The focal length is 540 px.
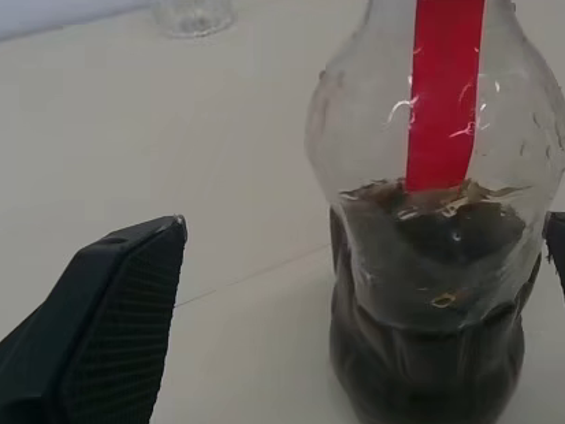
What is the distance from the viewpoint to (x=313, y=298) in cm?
21.6

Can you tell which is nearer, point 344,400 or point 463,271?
point 463,271

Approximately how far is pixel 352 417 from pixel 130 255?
0.395ft

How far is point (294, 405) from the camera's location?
0.179m

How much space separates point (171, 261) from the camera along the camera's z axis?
0.322 ft

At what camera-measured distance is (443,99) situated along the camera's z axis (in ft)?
0.316

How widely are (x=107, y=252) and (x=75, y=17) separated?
49.8 centimetres

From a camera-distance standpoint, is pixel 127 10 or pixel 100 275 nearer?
pixel 100 275

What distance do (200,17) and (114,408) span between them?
16.55 inches

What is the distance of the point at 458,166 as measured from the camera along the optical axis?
4.08 inches

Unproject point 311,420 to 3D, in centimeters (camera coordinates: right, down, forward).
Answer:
(0.9, 6.6, 17.5)

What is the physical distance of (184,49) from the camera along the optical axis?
0.431 m

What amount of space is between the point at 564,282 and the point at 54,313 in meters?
0.082

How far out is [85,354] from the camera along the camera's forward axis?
66 mm

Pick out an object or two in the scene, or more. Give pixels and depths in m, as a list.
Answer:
- dark drink (431,308): 0.127 m

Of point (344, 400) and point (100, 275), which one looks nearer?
point (100, 275)

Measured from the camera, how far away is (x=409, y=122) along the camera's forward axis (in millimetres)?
101

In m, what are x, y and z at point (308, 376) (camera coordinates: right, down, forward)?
(0.009, 0.056, 0.187)
